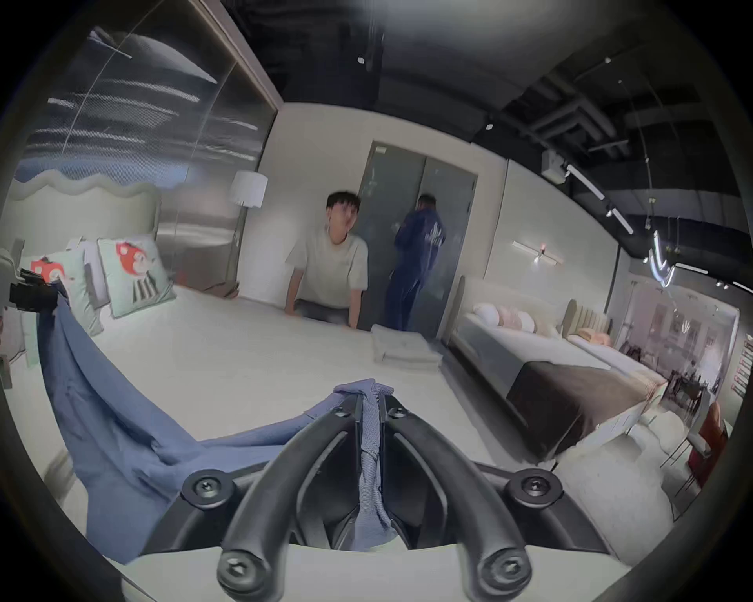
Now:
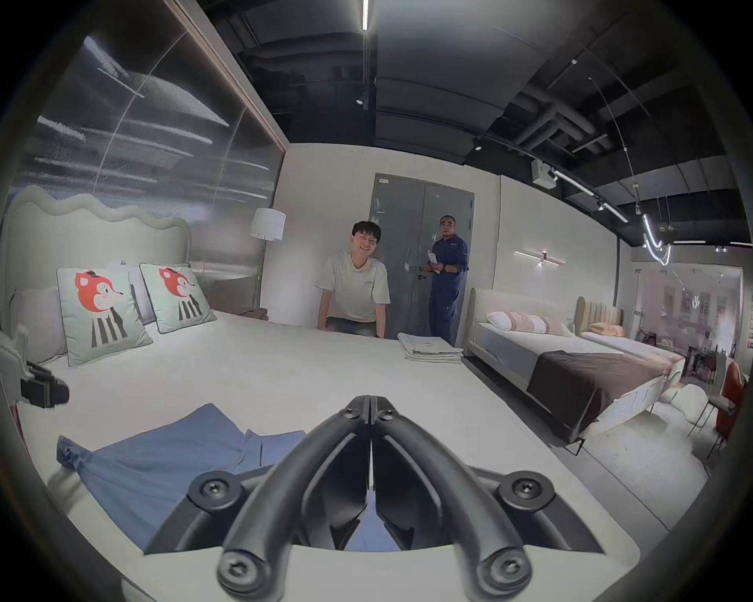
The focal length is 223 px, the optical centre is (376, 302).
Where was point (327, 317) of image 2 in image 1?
[296, 299]
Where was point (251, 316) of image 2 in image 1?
[217, 292]
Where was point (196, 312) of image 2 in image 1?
[153, 291]
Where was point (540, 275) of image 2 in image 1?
[535, 271]
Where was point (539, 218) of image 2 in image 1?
[543, 211]
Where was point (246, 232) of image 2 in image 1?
[225, 195]
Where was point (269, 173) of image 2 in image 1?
[257, 132]
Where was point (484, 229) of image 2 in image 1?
[484, 215]
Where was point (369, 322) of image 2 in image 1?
[342, 308]
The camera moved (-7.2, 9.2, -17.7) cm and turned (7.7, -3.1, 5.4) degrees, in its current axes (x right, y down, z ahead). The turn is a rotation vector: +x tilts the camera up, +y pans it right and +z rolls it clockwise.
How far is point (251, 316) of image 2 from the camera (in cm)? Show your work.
Match in image 1: (217, 292)
Lens distortion: too large to triangulate
Estimated depth ≈ 174.8 cm
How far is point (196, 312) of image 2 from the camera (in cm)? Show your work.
Match in image 1: (153, 291)
Lens distortion: too large to triangulate
Estimated depth ≈ 94.8 cm
